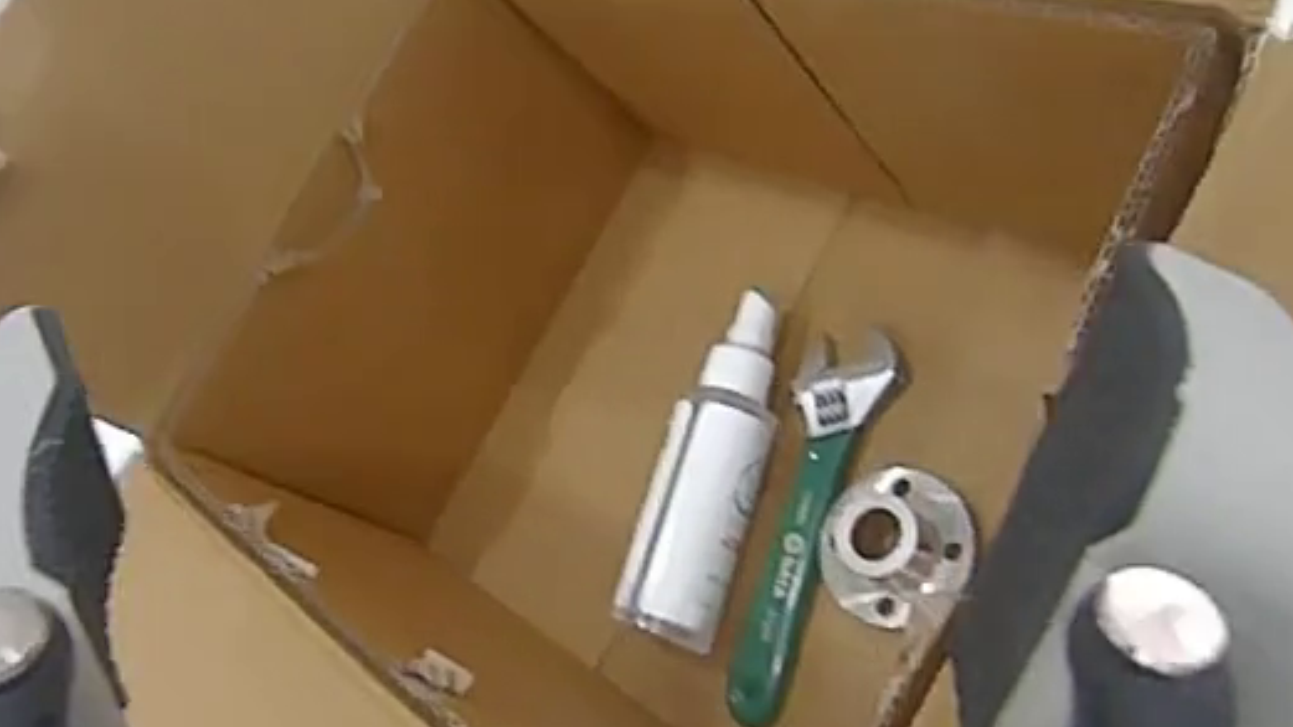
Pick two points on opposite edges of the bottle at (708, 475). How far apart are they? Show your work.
True span: about 13.6 cm
Opposite edges: (659, 636), (764, 294)
Span in pixels = sqrt((764 - 659)^2 + (636 - 294)^2) = 358 px
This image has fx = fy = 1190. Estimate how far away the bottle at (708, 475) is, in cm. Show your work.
Depth = focal length * true span / span in pixels = 1190 * 13.6 / 358 = 45.2 cm
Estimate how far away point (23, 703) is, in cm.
7.9
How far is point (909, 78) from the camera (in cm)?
35.9
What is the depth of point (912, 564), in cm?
41.2
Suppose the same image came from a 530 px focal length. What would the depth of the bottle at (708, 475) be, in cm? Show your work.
Depth = focal length * true span / span in pixels = 530 * 13.6 / 358 = 20.1 cm
